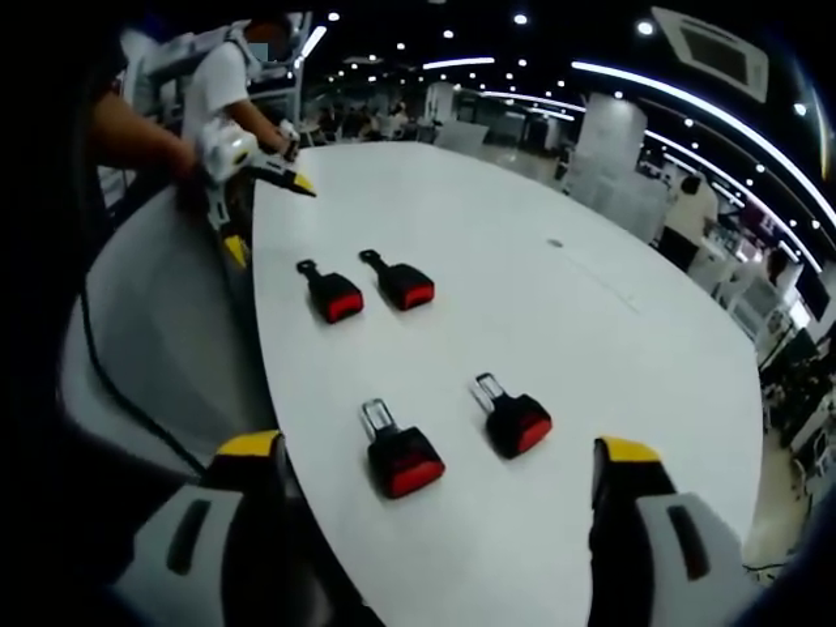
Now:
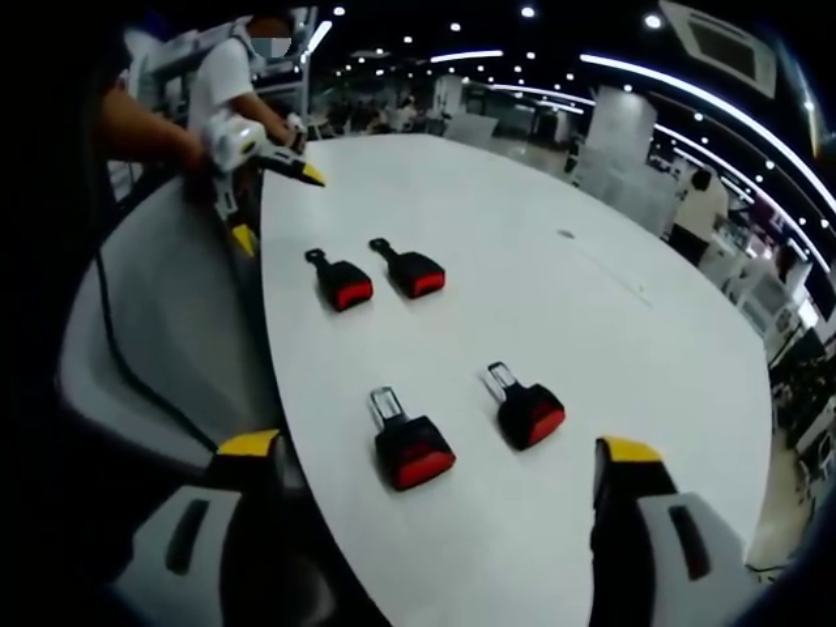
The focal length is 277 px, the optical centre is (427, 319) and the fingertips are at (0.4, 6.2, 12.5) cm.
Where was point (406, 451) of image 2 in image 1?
[397, 461]
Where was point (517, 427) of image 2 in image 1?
[506, 437]
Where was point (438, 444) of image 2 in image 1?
[428, 454]
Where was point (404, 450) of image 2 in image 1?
[396, 459]
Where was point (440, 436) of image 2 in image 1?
[430, 446]
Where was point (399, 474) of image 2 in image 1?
[391, 483]
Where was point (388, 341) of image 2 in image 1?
[379, 353]
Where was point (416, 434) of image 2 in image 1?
[407, 444]
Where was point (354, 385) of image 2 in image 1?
[347, 397]
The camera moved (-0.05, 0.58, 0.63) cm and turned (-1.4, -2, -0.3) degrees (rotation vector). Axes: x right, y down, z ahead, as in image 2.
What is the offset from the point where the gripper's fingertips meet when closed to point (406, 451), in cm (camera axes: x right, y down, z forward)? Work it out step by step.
In image 1: (397, 461)
Lens distortion: small
With the camera's turn undone = (397, 461) rotated by (1.4, 2, 0.3) degrees = (406, 452)
Shift in y = 452 - 451 = 1 px, too small to triangulate
Depth by eye ≈ 17.9 cm
Right of the camera ≈ -1.5 cm
Down from the camera ≈ 9.3 cm
Offset = (right, down, depth) - fingertips = (-1.5, 9.3, 17.9) - (0.4, 6.2, 12.5) = (-1.9, 3.1, 5.4) cm
Between the fingers? no
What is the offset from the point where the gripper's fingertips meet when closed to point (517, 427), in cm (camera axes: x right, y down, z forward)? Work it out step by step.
In image 1: (506, 437)
Lens distortion: small
With the camera's turn undone = (506, 437) rotated by (1.4, 2, 0.3) degrees = (515, 431)
Shift in y = 431 - 427 = 4 px, too small to triangulate
Depth by eye ≈ 20.7 cm
Right of the camera ≈ 7.4 cm
Down from the camera ≈ 8.9 cm
Offset = (right, down, depth) - fingertips = (7.4, 8.9, 20.7) - (0.4, 6.2, 12.5) = (7.0, 2.7, 8.2) cm
Between the fingers? no
